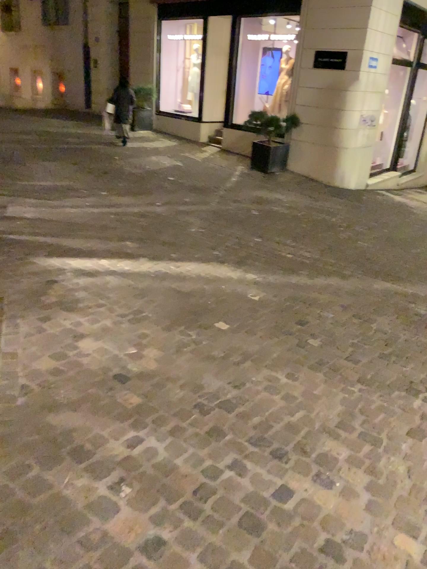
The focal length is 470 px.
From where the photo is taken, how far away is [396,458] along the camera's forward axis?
2.10 m

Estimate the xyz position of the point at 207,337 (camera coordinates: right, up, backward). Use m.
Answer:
(-0.04, -0.37, -2.97)

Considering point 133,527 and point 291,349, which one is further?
point 291,349

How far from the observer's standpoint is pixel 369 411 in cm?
243

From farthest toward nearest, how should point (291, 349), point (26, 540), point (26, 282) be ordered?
point (26, 282)
point (291, 349)
point (26, 540)

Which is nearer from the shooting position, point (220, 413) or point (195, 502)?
point (195, 502)

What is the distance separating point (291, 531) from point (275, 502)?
0.13 m

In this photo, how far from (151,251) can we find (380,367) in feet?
7.69

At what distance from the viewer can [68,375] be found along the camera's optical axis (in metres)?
2.36

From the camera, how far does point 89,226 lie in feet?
15.9

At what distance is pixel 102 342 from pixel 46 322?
0.41 meters

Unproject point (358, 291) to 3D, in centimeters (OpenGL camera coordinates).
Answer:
(130, -12, -423)

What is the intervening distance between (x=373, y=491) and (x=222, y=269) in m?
2.61

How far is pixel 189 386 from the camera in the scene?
242cm

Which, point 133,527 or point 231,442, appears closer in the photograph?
point 133,527

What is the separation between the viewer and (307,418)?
2291 millimetres

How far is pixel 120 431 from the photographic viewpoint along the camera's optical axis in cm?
201

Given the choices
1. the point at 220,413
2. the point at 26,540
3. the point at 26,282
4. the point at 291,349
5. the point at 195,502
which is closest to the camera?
the point at 26,540

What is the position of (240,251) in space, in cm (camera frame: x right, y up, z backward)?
(28, 28, -484)

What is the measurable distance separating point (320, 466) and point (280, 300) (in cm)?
191

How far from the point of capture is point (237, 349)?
2.89 metres

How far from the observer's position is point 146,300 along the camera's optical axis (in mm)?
3391

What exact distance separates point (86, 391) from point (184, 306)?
1.23 m
